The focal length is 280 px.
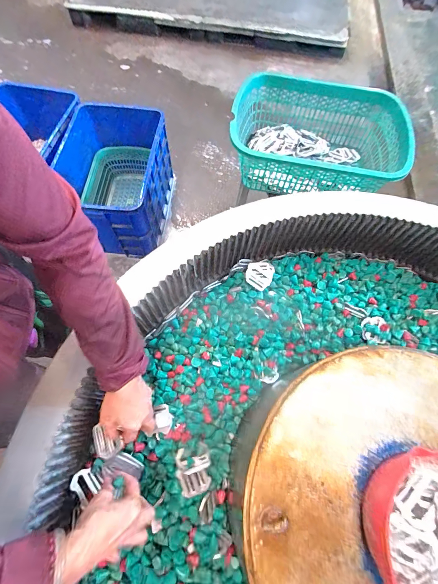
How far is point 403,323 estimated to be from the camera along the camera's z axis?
599mm

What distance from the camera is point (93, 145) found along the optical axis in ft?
4.938

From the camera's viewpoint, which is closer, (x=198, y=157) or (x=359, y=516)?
(x=359, y=516)

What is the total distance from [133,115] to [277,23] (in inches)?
58.25

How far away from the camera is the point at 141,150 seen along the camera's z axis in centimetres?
151.9

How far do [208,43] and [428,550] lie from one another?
9.208 feet

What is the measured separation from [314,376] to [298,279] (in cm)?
26.5

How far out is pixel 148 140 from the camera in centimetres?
147.4

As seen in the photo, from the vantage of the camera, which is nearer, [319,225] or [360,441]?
[360,441]

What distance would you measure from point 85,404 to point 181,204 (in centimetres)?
133.3

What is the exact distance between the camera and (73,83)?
6.905 feet

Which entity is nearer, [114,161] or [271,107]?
[271,107]

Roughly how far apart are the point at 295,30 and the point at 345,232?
220.1 centimetres

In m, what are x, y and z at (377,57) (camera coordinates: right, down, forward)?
(1.160, -1.716, 2.025)

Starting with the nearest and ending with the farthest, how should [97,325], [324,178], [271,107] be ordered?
[97,325]
[324,178]
[271,107]

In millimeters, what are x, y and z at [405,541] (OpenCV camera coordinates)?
(191, 254, 283)

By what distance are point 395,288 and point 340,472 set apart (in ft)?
1.396

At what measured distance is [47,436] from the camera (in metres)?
0.377

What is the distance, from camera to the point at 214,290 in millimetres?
626

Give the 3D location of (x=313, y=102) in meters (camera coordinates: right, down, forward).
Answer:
(0.272, -0.549, 0.801)

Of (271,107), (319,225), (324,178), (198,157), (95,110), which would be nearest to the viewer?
(319,225)

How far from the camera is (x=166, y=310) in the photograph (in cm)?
57.4

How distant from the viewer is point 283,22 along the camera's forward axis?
1980mm
